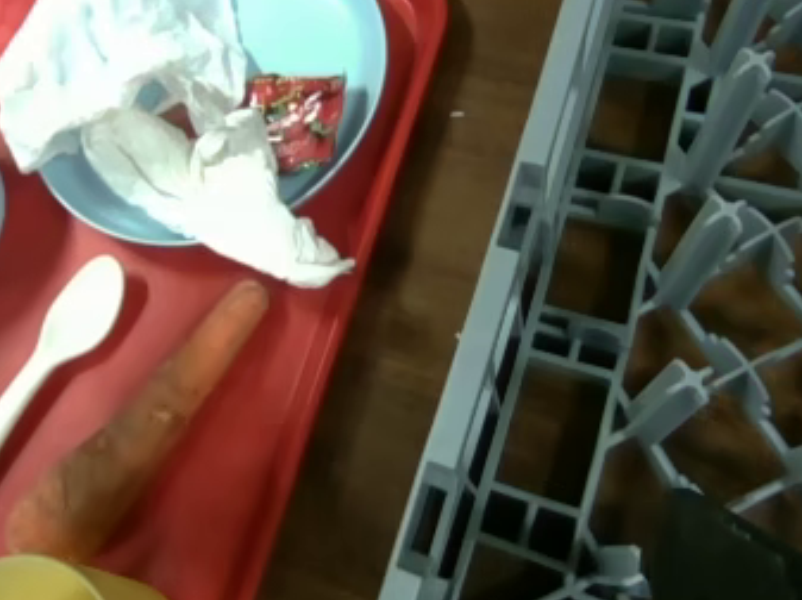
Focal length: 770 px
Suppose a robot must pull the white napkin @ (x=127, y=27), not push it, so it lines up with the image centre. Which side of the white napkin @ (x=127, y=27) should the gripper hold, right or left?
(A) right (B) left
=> (A) right
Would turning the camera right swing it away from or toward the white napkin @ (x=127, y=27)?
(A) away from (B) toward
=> (A) away from
